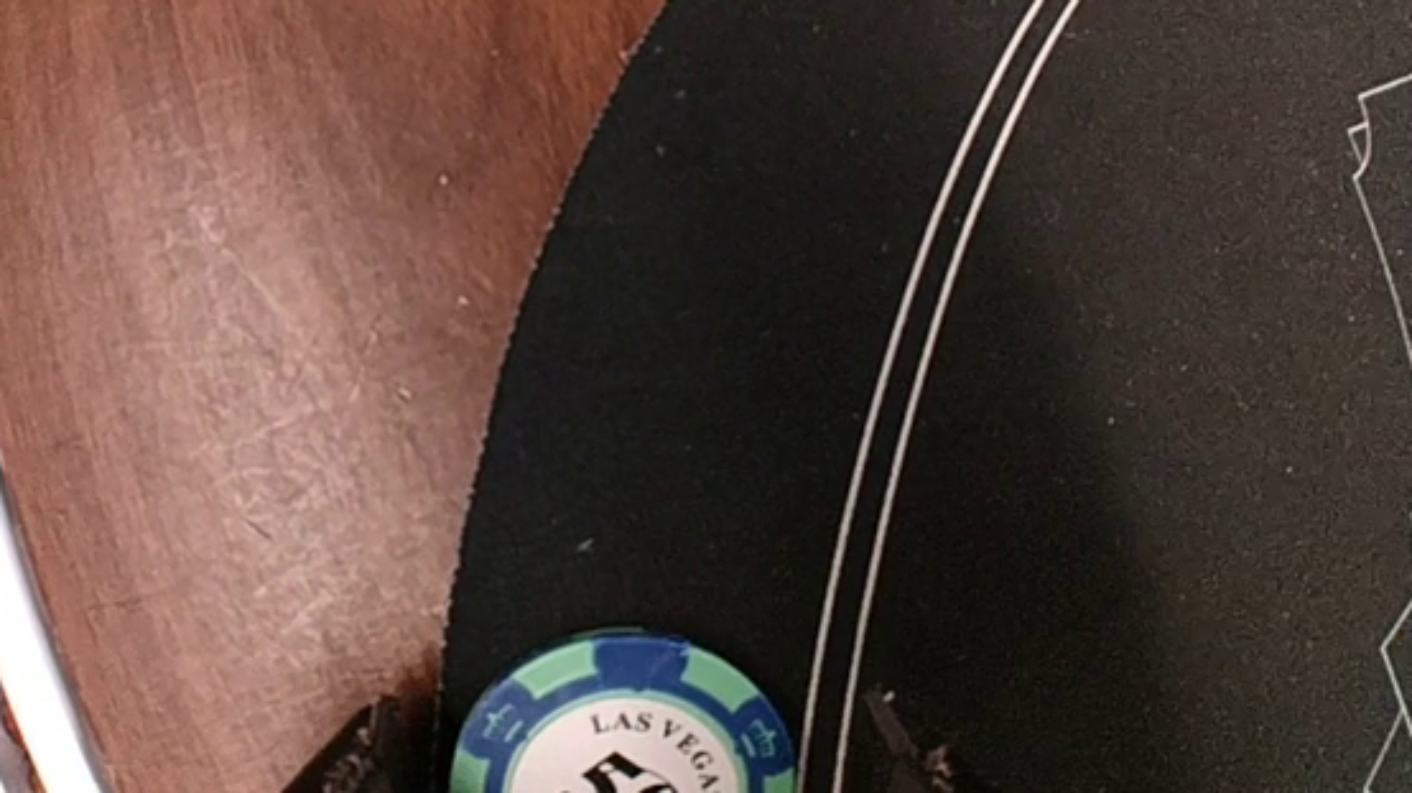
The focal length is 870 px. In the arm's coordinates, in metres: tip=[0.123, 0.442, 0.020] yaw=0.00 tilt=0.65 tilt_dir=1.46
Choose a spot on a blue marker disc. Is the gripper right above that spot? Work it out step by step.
Blue marker disc: at (623, 771)
Spot straight below the gripper: (635, 750)
Gap right in the picture: about -0.002 m
Gap up in the picture: about 0.001 m
Picture right, in the arm's axes = (cos(yaw), sin(yaw)) = (cos(0.00), sin(0.00)) = (1.000, 0.000)
Picture up, in the arm's axes = (-sin(yaw), cos(yaw)) = (0.000, 1.000)
Move = gap right * picture right + gap up * picture up = -0.002 * (1.000, 0.000) + 0.001 * (0.000, 1.000) = (-0.002, 0.001) m
Target = tip + move = (0.123, 0.442) + (-0.002, 0.001) = (0.121, 0.443) m
Length of the move = sqrt((-0.002)^2 + 0.001^2) = 0.002 m
Lined up (within 0.02 m)? 0.002 < 0.02, so yes
